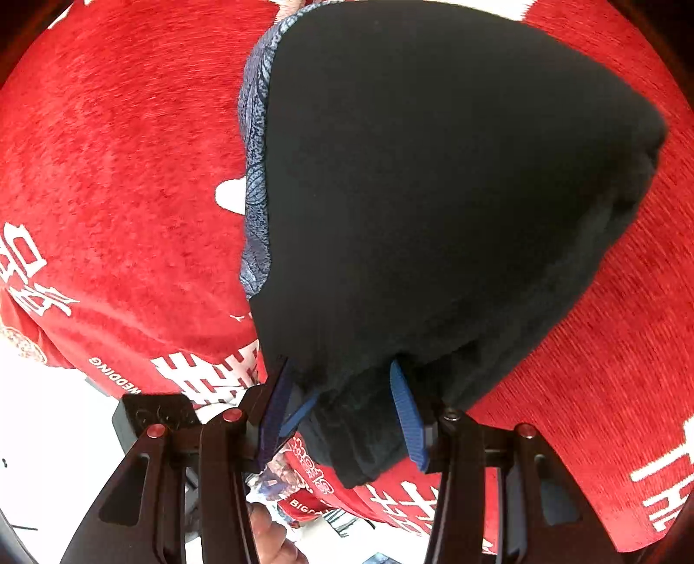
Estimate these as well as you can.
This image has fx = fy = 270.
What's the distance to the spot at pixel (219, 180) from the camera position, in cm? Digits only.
21.3

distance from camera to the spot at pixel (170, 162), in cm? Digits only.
18.9

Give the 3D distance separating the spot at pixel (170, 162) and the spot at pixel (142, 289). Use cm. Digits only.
20.2

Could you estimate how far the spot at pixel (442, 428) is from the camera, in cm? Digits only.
7.1

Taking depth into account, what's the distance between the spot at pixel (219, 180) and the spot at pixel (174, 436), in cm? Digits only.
22.0

